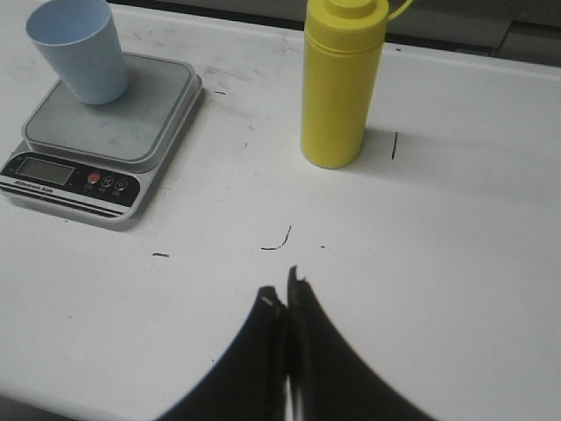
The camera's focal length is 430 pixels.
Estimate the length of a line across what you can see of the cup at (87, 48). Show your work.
Real size ~ 6.4 cm
Edges: (47, 60), (118, 40)
Size in the image = sqrt((118 - 47)**2 + (60 - 40)**2) = 74 px
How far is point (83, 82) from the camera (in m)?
0.410
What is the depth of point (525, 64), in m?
0.519
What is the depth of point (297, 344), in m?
0.085
